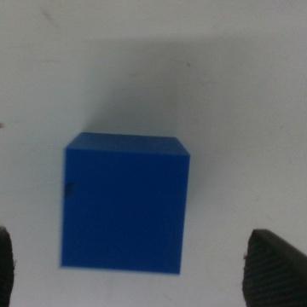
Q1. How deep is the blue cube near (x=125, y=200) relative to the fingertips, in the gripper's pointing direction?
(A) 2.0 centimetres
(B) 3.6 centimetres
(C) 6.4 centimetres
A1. B

